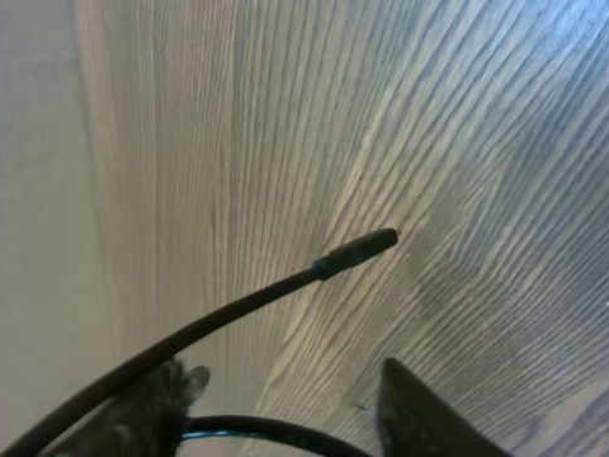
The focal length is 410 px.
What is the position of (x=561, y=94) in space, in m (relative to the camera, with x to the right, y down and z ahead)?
(0.104, -0.054, 0.169)

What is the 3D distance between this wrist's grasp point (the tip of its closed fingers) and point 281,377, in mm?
340

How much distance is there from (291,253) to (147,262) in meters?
0.294

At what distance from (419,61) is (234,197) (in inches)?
7.71

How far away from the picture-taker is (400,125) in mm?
221

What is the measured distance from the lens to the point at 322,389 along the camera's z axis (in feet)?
1.211

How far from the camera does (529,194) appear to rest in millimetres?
192

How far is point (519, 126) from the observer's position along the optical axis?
0.602 feet

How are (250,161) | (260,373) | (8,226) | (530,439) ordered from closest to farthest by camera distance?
(530,439) < (250,161) < (260,373) < (8,226)

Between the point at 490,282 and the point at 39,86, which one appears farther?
the point at 39,86

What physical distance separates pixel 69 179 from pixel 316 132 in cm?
43.8

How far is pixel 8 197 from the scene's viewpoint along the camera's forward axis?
1.641 feet

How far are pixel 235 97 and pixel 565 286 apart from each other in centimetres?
23.8

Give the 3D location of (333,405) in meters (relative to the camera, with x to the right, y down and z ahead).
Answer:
(0.025, 0.158, 0.368)

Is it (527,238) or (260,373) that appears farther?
(260,373)

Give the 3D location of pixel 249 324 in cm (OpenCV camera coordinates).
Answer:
(-5.6, 9.7, 41.6)

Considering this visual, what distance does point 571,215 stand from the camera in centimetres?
18.3

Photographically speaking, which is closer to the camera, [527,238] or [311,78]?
[527,238]

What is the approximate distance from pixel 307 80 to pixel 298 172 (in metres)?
0.062

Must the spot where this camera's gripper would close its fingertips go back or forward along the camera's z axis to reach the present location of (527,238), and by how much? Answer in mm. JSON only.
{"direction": "forward", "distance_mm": 105}

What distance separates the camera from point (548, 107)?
0.174m

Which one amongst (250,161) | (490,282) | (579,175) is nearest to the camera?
(579,175)

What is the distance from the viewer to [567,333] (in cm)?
20.4

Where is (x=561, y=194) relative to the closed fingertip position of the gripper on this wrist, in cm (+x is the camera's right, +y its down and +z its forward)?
(11.6, -4.9, 8.8)

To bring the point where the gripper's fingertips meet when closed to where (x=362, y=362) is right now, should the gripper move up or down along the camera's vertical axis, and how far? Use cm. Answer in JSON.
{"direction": "down", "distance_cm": 6.8}

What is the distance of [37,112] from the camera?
463mm

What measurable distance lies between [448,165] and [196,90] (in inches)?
8.45
